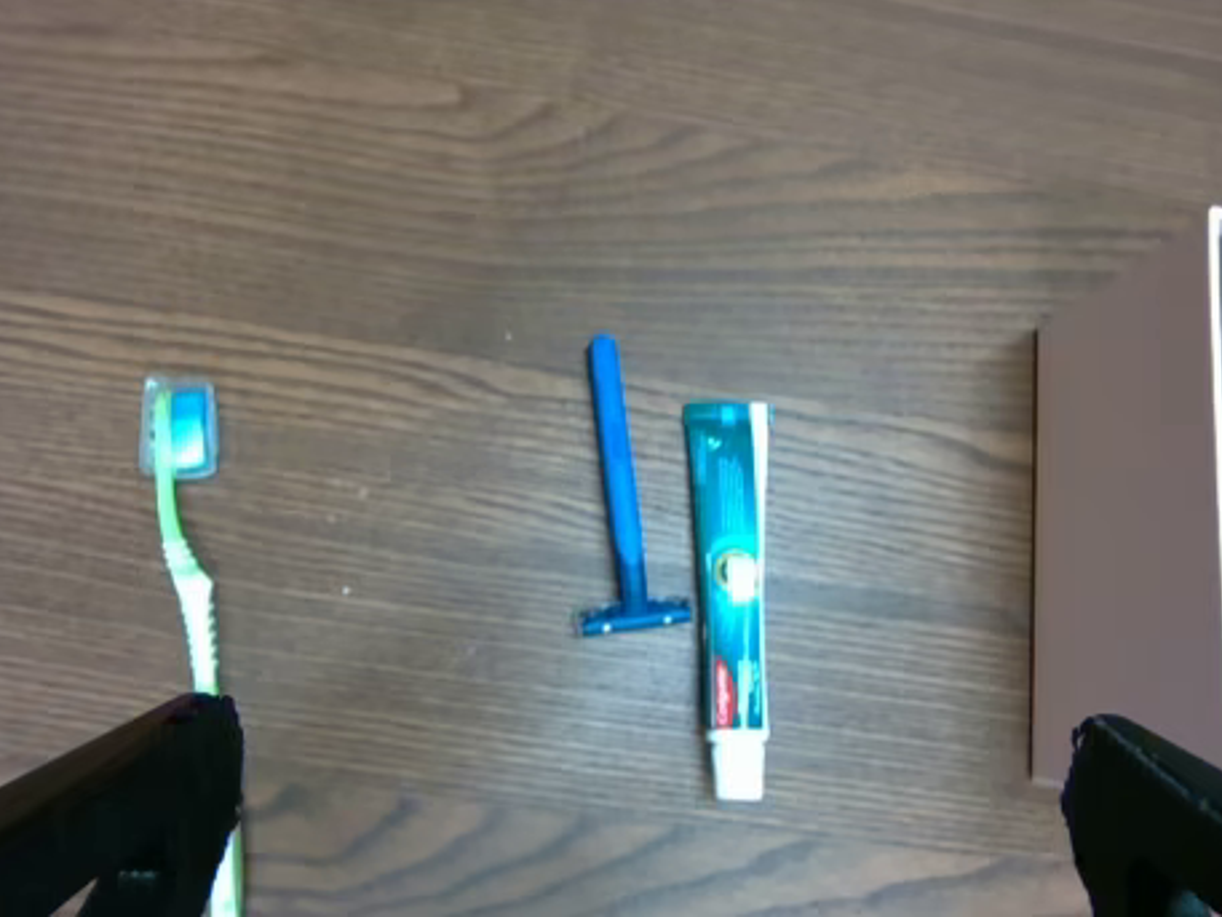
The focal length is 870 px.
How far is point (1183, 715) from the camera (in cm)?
24.8
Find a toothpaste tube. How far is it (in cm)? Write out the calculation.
Pixel: (728, 426)
Opposite edges: (728, 405), (728, 800)
Span in pixels = 800 - 405 = 395 px
Real span ~ 14.3 cm
Depth = focal length * real span / span in pixels = 870 * 14.3 / 395 = 31.5 cm
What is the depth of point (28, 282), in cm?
32.5
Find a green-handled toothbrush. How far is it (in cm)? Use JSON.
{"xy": [193, 584], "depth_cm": 29.7}
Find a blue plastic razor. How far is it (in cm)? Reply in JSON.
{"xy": [637, 610], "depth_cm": 31.1}
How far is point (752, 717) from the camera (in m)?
0.296
